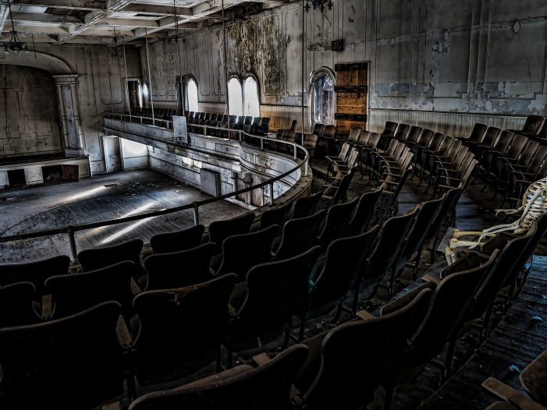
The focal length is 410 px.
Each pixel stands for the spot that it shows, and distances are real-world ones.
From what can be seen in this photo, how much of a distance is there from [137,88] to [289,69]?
15742mm

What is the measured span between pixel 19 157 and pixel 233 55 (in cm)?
1571

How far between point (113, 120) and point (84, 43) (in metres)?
4.87

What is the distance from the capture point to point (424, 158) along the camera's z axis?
25.9ft

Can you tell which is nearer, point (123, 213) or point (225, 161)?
point (225, 161)

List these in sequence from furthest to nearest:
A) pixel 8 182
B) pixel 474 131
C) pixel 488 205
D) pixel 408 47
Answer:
pixel 8 182 > pixel 408 47 > pixel 474 131 > pixel 488 205

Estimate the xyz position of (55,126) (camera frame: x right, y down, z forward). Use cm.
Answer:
(-1362, -490, 2541)

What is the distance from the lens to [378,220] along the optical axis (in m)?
5.55

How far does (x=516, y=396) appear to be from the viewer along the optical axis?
4.79 feet

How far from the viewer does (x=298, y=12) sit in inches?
541

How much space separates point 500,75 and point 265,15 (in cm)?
952

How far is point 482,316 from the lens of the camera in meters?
3.31

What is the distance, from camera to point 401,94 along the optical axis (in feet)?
35.6

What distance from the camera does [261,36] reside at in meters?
15.7

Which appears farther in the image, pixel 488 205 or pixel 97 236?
pixel 97 236

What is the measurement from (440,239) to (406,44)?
7.20 metres

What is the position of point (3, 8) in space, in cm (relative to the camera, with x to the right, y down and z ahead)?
(-854, -621, 1282)

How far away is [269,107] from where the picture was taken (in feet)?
52.3

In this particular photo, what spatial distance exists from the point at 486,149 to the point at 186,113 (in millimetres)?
16906

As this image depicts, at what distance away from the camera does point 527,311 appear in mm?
3208

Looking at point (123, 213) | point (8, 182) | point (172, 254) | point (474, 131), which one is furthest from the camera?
point (8, 182)

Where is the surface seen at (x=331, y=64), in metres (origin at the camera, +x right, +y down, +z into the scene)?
(1.84, -4.48, 12.89)

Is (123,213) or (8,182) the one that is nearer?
(123,213)
